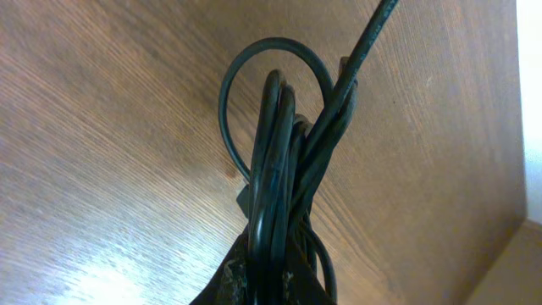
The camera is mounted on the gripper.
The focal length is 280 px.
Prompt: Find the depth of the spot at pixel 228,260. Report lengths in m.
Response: Around 0.073 m

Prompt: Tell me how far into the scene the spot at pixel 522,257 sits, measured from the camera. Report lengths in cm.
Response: Around 73.7 cm

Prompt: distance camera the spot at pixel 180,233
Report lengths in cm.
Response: Around 24.1 cm

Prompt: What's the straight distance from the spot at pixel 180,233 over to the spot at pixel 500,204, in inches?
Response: Around 28.4 in

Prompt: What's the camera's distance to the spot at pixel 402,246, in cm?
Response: Around 45.3 cm

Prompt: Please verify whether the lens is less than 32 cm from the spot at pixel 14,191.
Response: Yes

